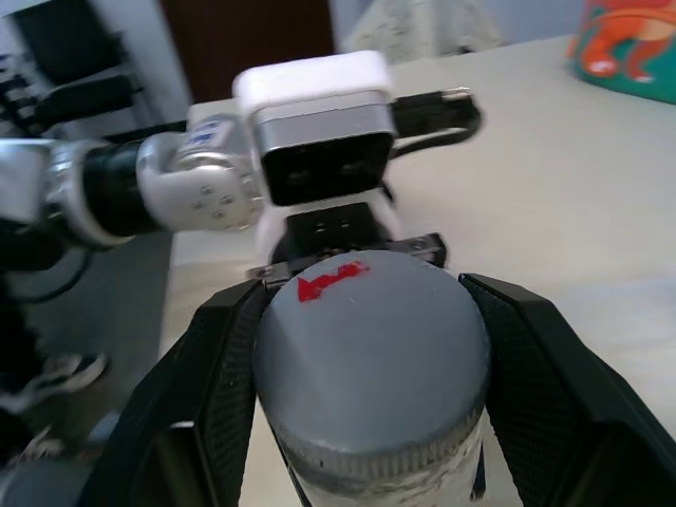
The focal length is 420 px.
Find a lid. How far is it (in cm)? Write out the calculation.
Pixel: (370, 350)
Edge pixels: (255, 365), (488, 365)
Size in the image = 488 - 255 = 233 px
Physical size ~ 4.6 cm
Depth = focal length * physical size / size in the image = 420 * 4.6 / 233 = 8.3 cm
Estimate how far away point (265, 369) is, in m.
0.083
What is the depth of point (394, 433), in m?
0.069
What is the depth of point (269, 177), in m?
0.129
